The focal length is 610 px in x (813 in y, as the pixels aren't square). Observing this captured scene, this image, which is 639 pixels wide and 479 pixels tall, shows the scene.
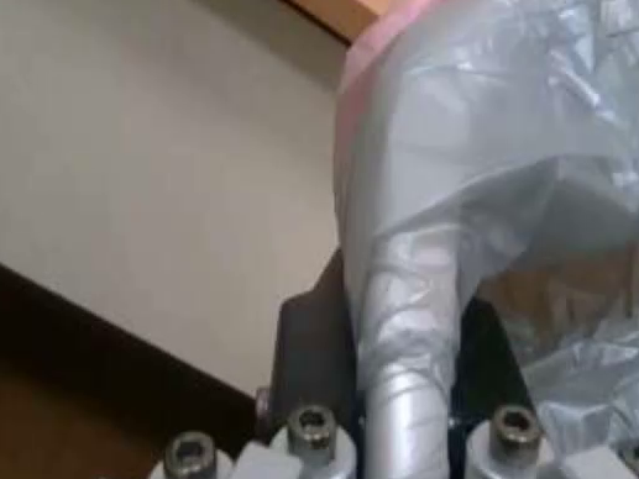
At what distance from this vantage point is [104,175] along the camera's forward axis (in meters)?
0.266

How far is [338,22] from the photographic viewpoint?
0.232 meters

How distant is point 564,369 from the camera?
165 millimetres

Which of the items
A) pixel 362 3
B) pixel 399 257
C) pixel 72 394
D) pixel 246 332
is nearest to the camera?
pixel 399 257

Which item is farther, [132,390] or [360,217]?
[132,390]

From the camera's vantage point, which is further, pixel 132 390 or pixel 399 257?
pixel 132 390

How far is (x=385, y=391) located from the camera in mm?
105

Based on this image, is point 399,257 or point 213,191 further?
point 213,191

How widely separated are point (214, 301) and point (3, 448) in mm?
283

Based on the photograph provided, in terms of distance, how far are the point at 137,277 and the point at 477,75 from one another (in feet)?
0.649

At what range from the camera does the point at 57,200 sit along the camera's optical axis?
0.270 meters

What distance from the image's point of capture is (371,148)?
126 millimetres

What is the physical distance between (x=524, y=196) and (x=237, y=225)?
166 mm

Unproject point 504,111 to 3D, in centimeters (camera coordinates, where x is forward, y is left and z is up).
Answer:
(12.8, -3.9, 2.0)

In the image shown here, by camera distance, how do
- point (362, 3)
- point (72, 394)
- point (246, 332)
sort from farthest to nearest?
point (72, 394) > point (246, 332) > point (362, 3)

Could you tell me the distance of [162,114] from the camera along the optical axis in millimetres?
257

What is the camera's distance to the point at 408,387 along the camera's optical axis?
0.105 metres

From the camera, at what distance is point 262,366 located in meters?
0.297

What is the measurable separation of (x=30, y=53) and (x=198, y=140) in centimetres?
7.2

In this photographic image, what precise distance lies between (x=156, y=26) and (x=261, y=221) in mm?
75

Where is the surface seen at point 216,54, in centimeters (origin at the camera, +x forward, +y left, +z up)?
(24.9, 4.2, 5.7)

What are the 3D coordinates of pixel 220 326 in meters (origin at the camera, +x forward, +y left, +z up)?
(0.289, 0.048, -0.031)
